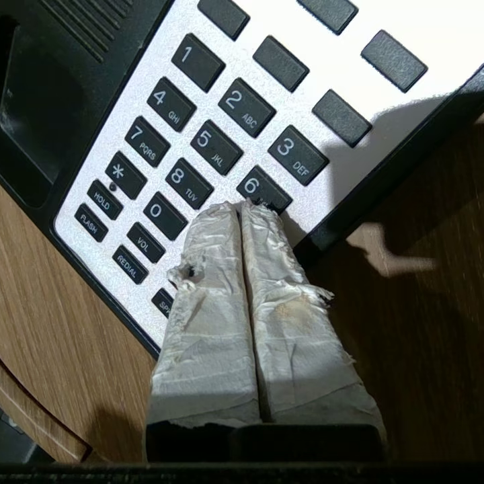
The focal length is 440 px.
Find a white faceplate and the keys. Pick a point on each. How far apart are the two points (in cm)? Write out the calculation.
White faceplate: pixel (446, 30), depth ≈ 9.7 cm
Keys: pixel (199, 144), depth ≈ 13.1 cm
Gap in the image plane ≈ 5.9 cm
Depth gap = 13.1 - 9.7 = 3.4 cm
Straight-line distance = √(gap in the image plane² + depth gap²) = √(5.9² + 3.4²) = 6.8 cm
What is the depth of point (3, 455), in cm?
41.8
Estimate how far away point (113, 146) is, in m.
0.147
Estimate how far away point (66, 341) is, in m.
0.229
